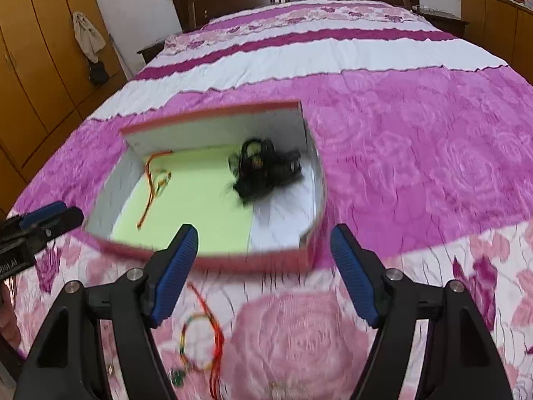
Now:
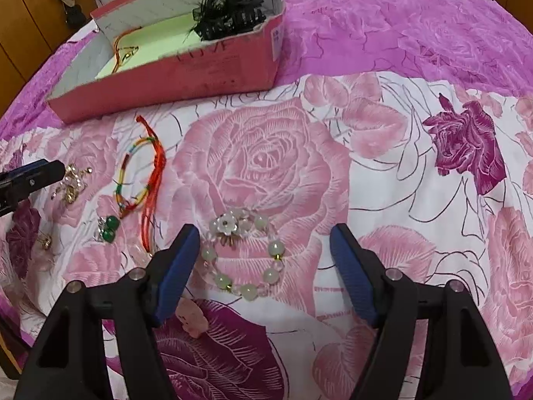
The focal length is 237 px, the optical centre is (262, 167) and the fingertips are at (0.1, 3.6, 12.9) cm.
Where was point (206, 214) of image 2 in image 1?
[262, 382]
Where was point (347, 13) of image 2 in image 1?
[380, 166]
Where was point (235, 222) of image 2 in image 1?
[283, 390]
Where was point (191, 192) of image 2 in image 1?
[248, 366]
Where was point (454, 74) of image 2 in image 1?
[472, 220]
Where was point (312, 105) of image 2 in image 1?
[344, 299]
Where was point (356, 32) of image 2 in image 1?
[388, 192]
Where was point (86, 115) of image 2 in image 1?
[127, 252]
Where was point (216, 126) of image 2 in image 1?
[264, 310]
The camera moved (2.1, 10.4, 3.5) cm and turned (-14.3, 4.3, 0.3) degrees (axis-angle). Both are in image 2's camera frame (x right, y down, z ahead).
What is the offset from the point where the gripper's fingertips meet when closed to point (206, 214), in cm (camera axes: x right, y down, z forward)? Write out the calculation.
Match in image 1: (262, 382)
Lens distortion: too large to triangulate
Depth by eye: about 13.0 cm
Right of the camera: about -3.2 cm
Down from the camera: about 2.7 cm
From the fingertips = (right, down, depth) - fingertips = (-3.2, 2.7, 13.0) - (0.1, 3.6, 12.9) = (-3.3, -0.9, 0.1) cm
Would the fingertips close on that exact spot? maybe
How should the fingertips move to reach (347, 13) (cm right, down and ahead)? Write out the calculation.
Match in image 1: (380, 166)
Lens distortion: too large to triangulate
Depth by eye: about 20.8 cm
Right of the camera: about 9.3 cm
Down from the camera: about -16.9 cm
From the fingertips = (right, down, depth) - fingertips = (9.3, -16.9, 20.8) - (0.1, 3.6, 12.9) = (9.2, -20.5, 7.9) cm
Would the fingertips close on that exact spot? no
